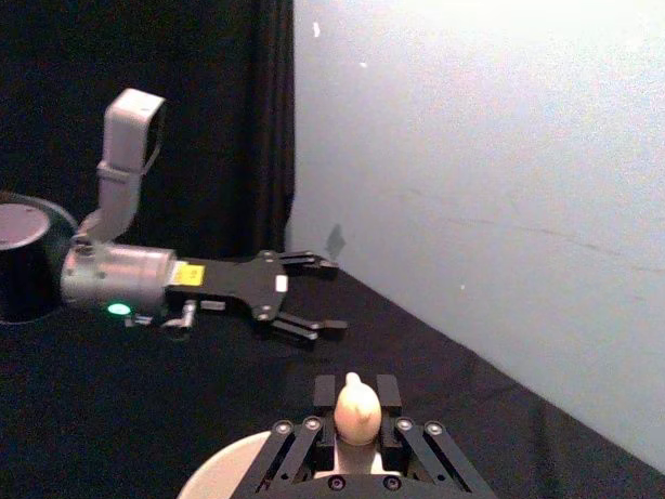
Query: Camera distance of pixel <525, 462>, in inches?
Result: 14.4
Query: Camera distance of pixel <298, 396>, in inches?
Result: 17.2
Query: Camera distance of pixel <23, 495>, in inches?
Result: 11.8
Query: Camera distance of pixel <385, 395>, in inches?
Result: 5.7
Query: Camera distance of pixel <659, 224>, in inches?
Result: 14.4
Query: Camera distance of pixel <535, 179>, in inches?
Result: 18.3
